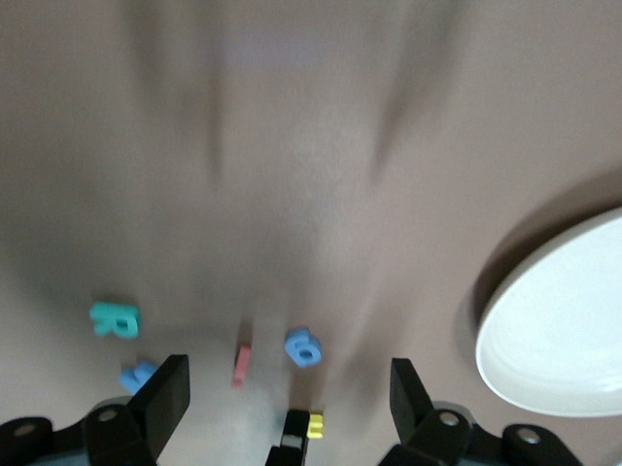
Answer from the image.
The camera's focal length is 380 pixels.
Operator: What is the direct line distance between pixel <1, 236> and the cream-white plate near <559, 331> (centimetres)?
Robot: about 38.8 cm
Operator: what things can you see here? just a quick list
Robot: white plate, small colorful letter-like pieces, black gripper parts
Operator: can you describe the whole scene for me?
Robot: a plain greyish-beige surface has a few small colorful pieces on it, in teal, blue, red and yellow, some shaped like letters or numbers. a round white plate is partly in view on the right. black gripper parts reach in from the bottom, and soft shadows fall across the surface.
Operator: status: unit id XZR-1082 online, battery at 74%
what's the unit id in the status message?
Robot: XZR-1082
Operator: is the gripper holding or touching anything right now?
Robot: the fingers are open and don't seem to be gripping anything.
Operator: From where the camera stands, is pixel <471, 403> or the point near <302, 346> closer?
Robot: the point near <302, 346>
